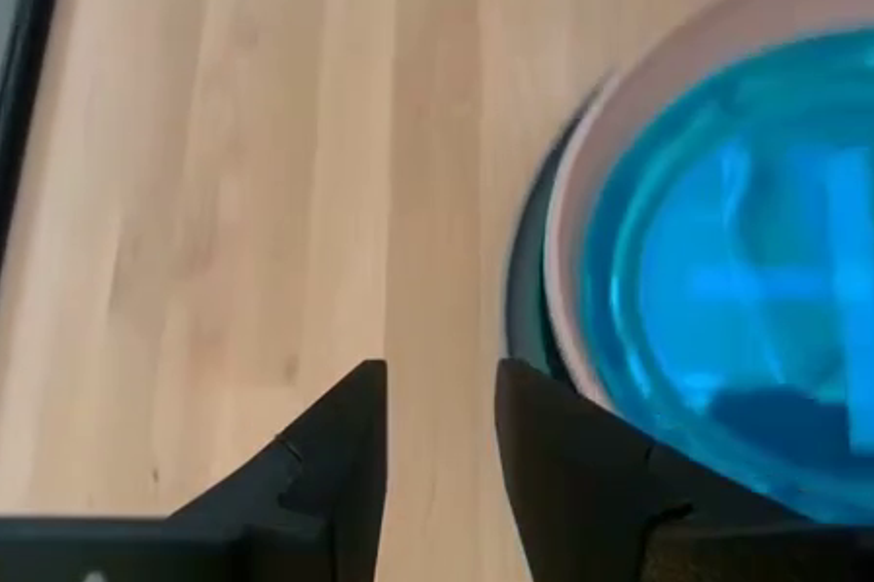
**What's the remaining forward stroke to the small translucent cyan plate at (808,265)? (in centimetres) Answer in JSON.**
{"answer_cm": 9.7}

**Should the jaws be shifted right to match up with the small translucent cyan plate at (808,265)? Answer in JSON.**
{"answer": true}

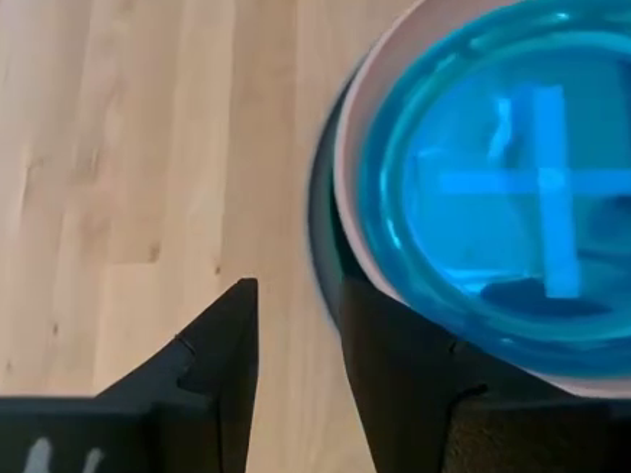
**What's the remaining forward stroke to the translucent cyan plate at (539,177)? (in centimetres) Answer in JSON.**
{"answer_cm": 10.5}

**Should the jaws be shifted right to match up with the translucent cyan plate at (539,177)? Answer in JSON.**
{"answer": true}

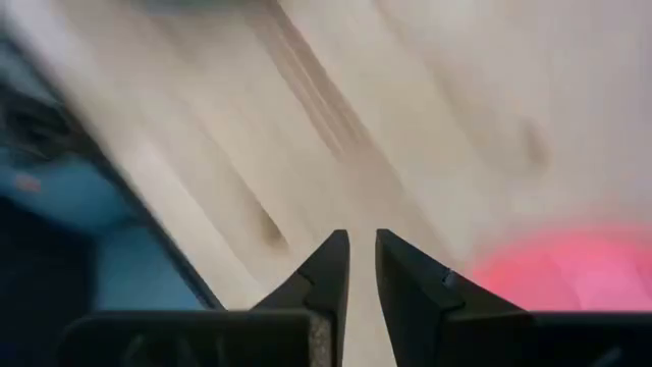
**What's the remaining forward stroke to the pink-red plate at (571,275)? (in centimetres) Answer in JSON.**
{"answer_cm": 7.0}

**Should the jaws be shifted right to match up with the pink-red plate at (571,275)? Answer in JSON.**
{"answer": true}

